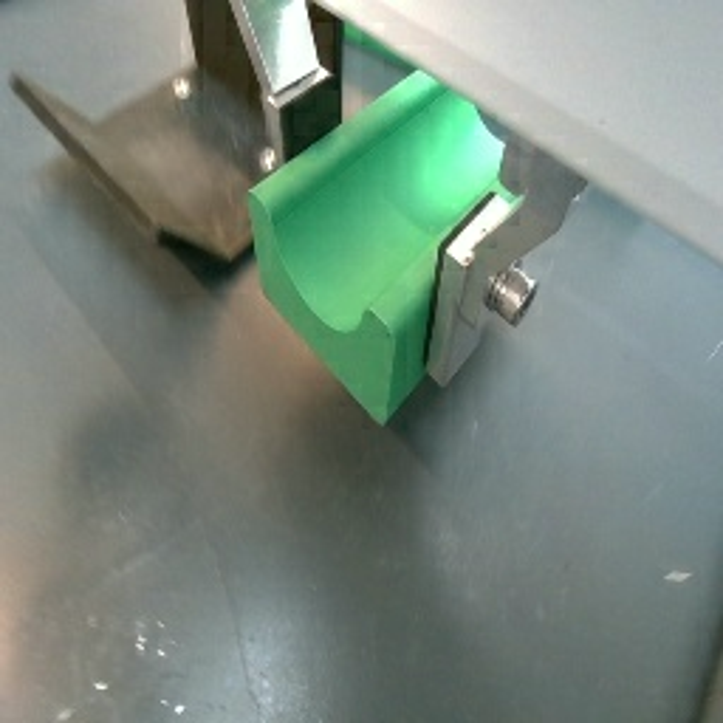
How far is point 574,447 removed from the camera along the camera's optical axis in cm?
16.8

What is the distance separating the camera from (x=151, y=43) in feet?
0.981

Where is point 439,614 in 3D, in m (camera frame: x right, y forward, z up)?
(0.027, 0.140, -0.061)

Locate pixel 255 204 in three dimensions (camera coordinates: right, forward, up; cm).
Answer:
(-3.1, 14.0, 3.8)

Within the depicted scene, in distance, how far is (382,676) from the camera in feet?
0.431

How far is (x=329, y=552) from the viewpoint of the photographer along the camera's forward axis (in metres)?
0.148

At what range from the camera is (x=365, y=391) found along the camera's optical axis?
0.139m

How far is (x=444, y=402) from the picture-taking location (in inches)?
6.92

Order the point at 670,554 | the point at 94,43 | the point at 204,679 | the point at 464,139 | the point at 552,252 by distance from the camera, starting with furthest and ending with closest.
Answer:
the point at 94,43, the point at 552,252, the point at 464,139, the point at 670,554, the point at 204,679

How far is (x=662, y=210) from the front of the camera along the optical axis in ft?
0.199

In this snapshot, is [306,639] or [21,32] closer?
[306,639]

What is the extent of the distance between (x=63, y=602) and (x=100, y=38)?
28.9 cm

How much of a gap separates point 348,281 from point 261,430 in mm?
56

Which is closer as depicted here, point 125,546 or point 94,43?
point 125,546

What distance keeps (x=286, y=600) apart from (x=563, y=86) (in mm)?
128

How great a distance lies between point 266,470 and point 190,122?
0.166 meters

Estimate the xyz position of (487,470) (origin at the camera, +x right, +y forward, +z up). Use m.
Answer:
(0.050, 0.163, -0.030)

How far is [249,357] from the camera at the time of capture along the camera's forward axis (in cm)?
18.4

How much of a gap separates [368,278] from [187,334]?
0.087 metres

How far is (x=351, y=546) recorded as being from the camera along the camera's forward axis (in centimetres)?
14.9

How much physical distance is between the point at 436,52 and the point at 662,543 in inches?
5.83

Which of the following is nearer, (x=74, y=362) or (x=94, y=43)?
(x=74, y=362)

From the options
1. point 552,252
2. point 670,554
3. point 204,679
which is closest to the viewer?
point 204,679
